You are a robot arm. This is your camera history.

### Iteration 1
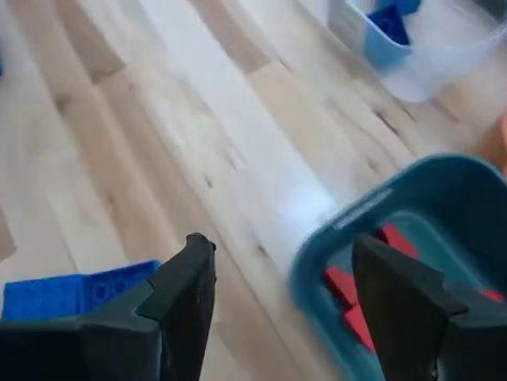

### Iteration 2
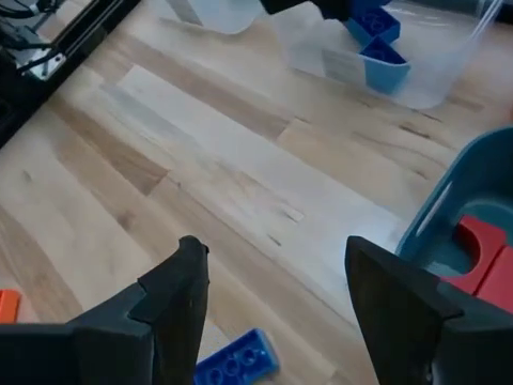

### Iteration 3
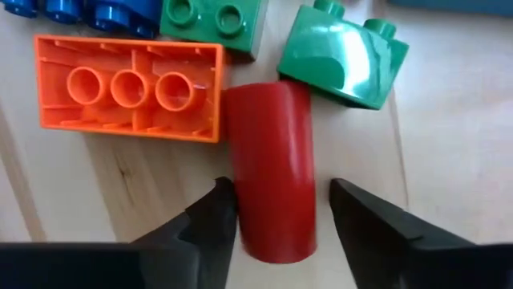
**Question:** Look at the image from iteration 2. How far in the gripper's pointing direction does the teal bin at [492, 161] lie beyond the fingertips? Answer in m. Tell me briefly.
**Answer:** 0.142 m along the approach axis.


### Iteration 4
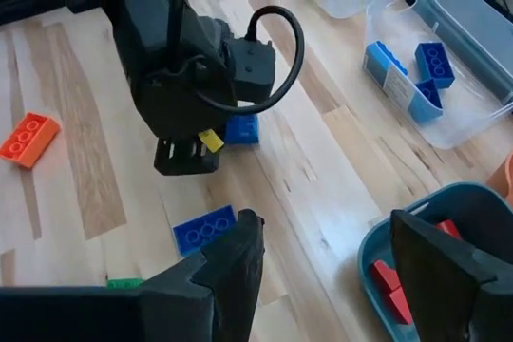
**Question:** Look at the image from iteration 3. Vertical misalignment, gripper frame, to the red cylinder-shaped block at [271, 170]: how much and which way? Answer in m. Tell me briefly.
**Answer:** A correction of 0.020 m up.

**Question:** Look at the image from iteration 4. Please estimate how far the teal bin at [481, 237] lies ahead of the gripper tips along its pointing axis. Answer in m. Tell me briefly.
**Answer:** 0.167 m along the approach axis.

